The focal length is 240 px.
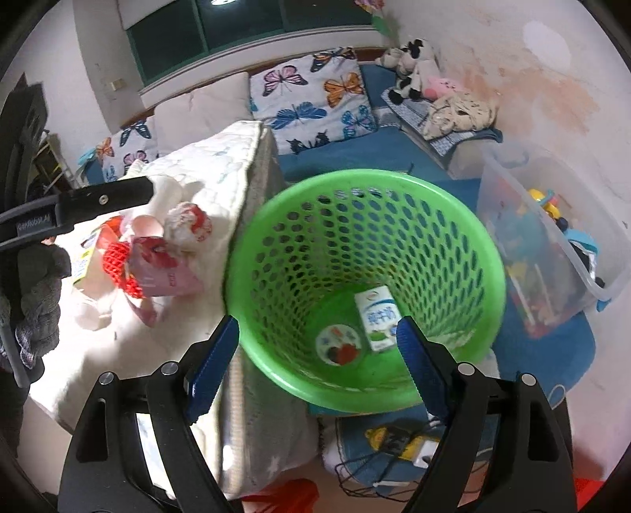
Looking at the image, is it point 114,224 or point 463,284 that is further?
point 114,224

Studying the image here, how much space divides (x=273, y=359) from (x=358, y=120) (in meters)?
1.169

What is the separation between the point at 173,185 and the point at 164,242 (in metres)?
0.113

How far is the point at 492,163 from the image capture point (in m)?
0.393

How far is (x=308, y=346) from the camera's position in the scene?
15.12 inches

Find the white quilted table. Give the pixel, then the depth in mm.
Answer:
(221, 170), 392 mm

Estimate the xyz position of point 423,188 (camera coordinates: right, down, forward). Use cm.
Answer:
(12.9, -8.1, 27.0)

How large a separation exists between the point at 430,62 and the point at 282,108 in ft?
2.443

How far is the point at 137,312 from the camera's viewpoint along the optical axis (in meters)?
0.199

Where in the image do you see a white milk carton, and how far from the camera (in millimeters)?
(377, 320), 377 millimeters

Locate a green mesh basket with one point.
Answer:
(454, 245)

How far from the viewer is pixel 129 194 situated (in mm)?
110

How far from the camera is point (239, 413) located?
0.496 ft

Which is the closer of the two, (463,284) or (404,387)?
(404,387)

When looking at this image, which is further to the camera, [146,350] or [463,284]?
[463,284]

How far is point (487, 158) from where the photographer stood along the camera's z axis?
1.332 ft

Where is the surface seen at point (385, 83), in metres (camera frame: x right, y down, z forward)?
(0.364, -0.909, 1.021)

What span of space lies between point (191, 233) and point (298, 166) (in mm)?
823

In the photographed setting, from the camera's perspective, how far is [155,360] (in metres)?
0.176

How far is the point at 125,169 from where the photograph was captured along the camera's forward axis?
1029 millimetres

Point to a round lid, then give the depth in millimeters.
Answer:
(340, 344), 383 millimeters
